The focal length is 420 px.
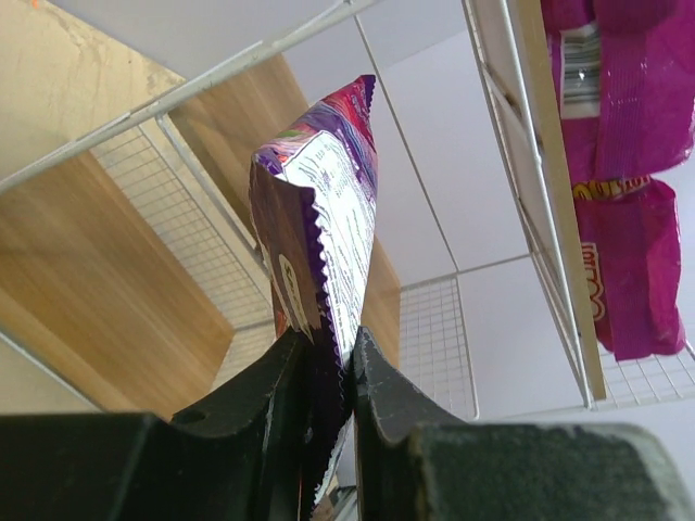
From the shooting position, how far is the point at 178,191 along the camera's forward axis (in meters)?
0.489

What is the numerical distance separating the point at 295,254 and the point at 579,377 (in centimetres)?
26.4

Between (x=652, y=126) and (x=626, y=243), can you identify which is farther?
(x=626, y=243)

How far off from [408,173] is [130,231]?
0.461m

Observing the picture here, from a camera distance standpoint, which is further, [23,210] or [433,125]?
[433,125]

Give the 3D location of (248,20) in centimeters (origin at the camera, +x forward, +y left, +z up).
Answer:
(57.5, 14.6, 33.5)

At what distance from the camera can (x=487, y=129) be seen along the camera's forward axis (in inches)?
27.40

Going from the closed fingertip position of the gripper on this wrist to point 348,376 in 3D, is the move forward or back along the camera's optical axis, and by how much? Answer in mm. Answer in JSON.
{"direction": "back", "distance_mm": 30}

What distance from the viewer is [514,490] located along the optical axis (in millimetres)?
30

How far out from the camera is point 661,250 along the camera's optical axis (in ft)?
0.823

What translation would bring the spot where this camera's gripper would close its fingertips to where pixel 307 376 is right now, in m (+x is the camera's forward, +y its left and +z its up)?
(-0.033, 0.004, -0.006)

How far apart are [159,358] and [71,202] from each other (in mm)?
178

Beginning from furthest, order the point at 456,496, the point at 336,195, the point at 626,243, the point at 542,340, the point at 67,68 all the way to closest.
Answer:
the point at 542,340
the point at 67,68
the point at 626,243
the point at 336,195
the point at 456,496

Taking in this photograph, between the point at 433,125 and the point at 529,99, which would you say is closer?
the point at 529,99

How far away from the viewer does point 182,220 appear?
49.8 cm

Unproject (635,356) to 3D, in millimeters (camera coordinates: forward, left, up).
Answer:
(301, -203, -67)

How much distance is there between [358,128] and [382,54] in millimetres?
637

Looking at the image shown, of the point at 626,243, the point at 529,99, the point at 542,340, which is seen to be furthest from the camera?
the point at 542,340

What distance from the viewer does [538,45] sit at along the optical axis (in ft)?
0.574

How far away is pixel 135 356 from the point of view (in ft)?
1.384

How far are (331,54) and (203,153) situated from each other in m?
0.551

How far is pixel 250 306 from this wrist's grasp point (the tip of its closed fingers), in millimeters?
440

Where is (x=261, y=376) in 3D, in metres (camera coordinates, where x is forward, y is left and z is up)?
(0.095, 0.021, -0.025)

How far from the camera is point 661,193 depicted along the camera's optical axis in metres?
0.238

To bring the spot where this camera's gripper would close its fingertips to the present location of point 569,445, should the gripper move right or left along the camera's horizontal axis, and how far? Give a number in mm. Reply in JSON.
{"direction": "right", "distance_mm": 25}

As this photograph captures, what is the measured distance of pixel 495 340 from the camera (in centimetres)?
69.4

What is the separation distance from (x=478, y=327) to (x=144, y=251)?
513 mm
